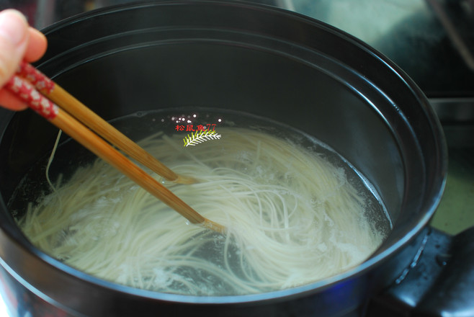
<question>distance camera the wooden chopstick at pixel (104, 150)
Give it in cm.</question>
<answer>28.6 centimeters.</answer>
